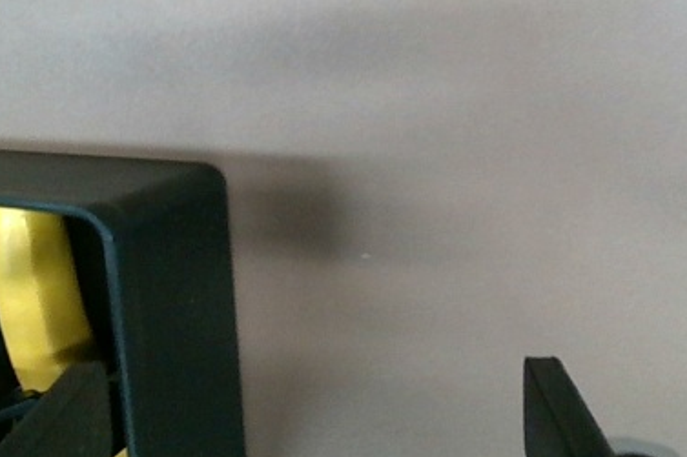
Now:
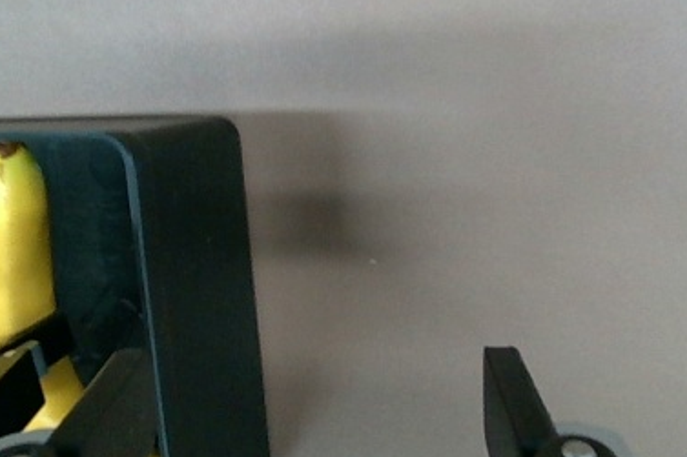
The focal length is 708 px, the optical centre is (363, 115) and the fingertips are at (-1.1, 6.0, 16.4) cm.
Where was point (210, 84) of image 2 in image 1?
[185, 74]
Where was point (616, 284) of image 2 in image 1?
[629, 270]
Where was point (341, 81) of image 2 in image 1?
[324, 65]
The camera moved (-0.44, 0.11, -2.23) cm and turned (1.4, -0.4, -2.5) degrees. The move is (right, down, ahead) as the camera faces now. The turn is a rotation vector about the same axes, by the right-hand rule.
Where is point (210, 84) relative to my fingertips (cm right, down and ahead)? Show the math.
Same point in image 1: (185, 74)
Lens distortion: small
With the camera's turn undone = (185, 74) rotated by (-1.4, 0.4, 2.5) degrees = (192, 84)
Shift in x = 192 - 210 = -18 px
Pixels from centre = 192 - 363 = -171 px
Depth = (focal length * move right - pixels from centre * move ahead) / shift = (708 * (-0.44) - (-171) * (-2.23)) / (-18) = (-311.52 - 381.33) / (-18) = -692.85 / (-18) = 38.5 cm
Right of the camera = (x - centre x) * depth / focal length = (210 - 363) * 38.5 / 708 = -8.3 cm
Down from the camera = (y - centre y) * depth / focal length = (84 - 115) * 38.5 / 708 = -1.7 cm
From the fingertips = (right, down, depth) - fingertips = (-8.3, -1.7, 38.5) - (-1.1, 6.0, 16.4) = (-7.2, -7.7, 22.1) cm
Between the fingers? no
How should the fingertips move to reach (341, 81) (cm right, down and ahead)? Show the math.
Same point in image 1: (324, 65)
Lens distortion: small, but the point shifts too little to triangulate reliably
Depth ~ 35.4 cm
Right of the camera = (x - centre x) * depth / focal length = (341 - 363) * 35.4 / 708 = -1.1 cm
Down from the camera = (y - centre y) * depth / focal length = (81 - 115) * 35.4 / 708 = -1.7 cm
From the fingertips = (right, down, depth) - fingertips = (-1.1, -1.7, 35.4) - (-1.1, 6.0, 16.4) = (0.0, -7.7, 19.0) cm
Between the fingers? no
